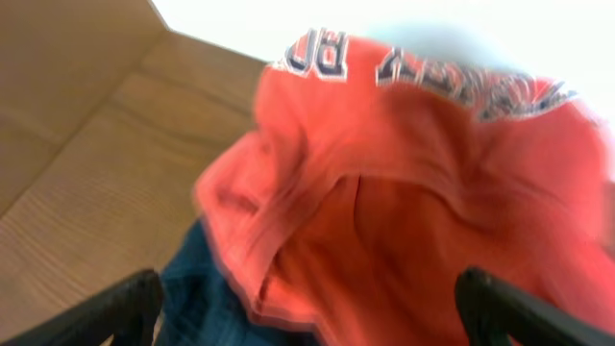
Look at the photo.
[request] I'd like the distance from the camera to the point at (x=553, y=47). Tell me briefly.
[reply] The point at (x=553, y=47) sits 21.2 centimetres from the camera.
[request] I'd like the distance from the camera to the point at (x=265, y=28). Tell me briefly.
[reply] The point at (x=265, y=28) sits 34.6 centimetres from the camera.
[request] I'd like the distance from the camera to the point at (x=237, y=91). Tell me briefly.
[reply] The point at (x=237, y=91) sits 38.8 centimetres from the camera.
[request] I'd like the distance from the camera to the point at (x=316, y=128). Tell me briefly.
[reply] The point at (x=316, y=128) sits 18.4 centimetres from the camera.
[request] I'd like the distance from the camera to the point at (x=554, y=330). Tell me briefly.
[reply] The point at (x=554, y=330) sits 6.1 centimetres from the camera.
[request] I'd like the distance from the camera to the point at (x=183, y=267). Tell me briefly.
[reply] The point at (x=183, y=267) sits 18.4 centimetres from the camera.
